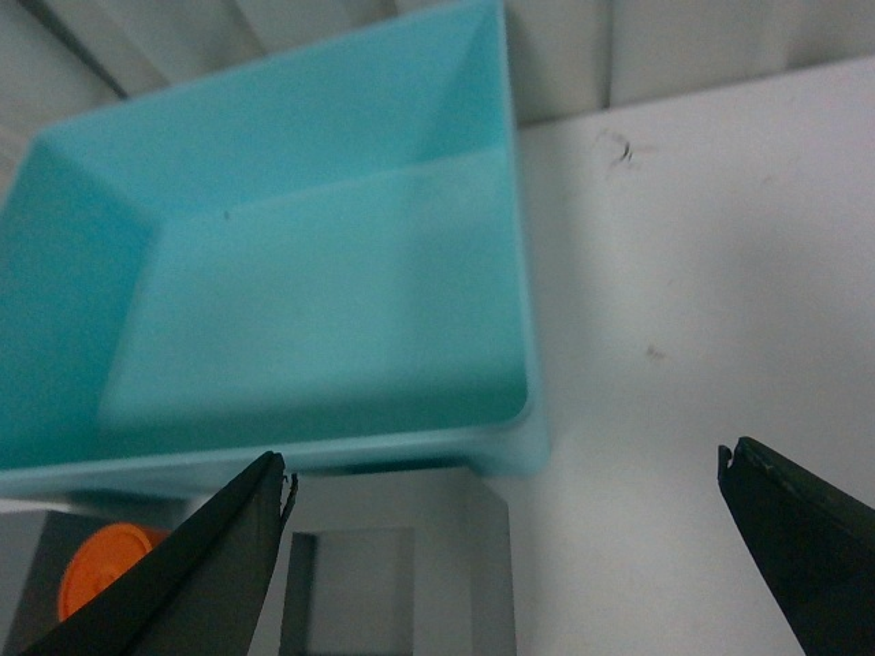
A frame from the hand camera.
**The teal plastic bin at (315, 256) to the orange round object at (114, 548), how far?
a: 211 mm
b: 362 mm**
a

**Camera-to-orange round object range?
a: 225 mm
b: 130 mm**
a

